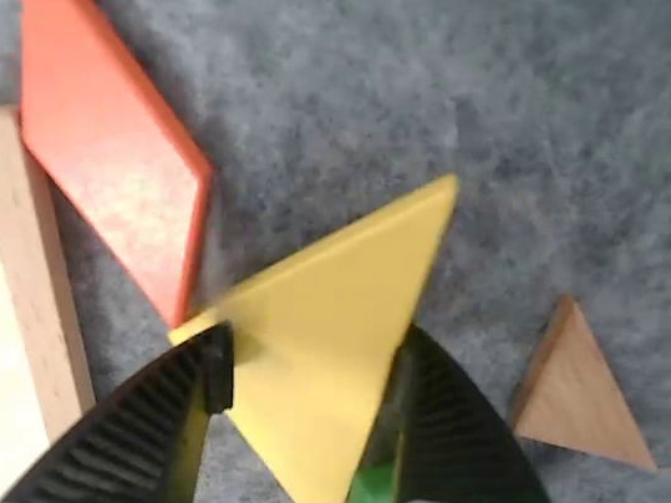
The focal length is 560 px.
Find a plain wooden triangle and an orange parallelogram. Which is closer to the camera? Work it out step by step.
Plain wooden triangle: at (573, 395), depth: about 12.8 cm
Orange parallelogram: at (112, 166), depth: about 10.6 cm
Compare the depths: 10.6 < 12.8
Closer: orange parallelogram
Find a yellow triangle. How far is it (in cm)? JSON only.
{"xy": [325, 326], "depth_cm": 11.6}
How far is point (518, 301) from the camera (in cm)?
12.3
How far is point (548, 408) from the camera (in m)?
0.13
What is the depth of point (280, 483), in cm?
14.2
